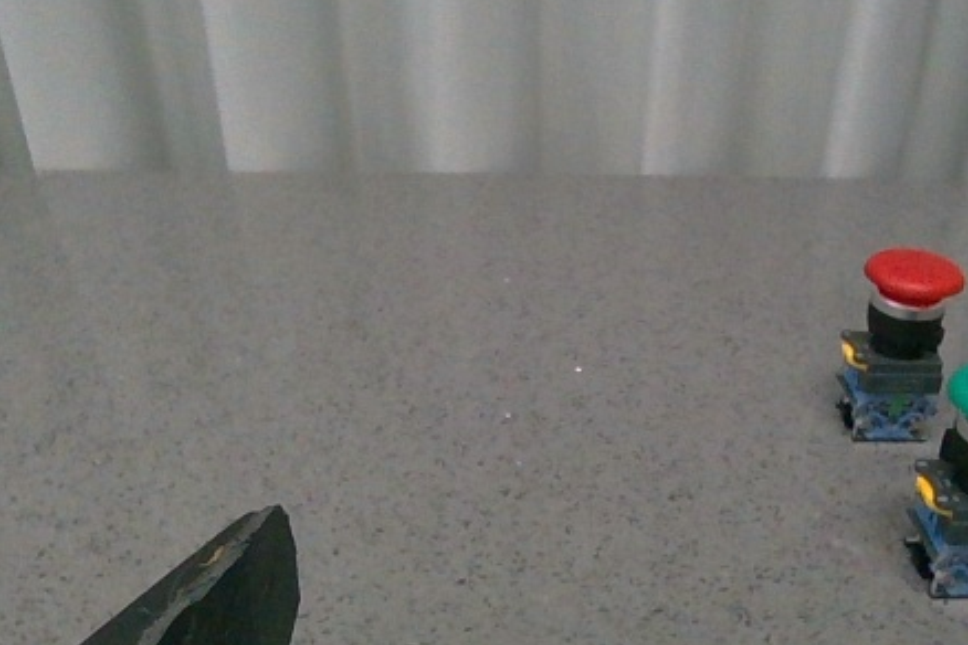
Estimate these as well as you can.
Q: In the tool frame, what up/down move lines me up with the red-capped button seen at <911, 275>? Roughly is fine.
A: down by 8 cm
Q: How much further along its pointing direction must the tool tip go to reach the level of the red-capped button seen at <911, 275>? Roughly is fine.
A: 23 cm
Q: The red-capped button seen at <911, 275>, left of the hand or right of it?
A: right
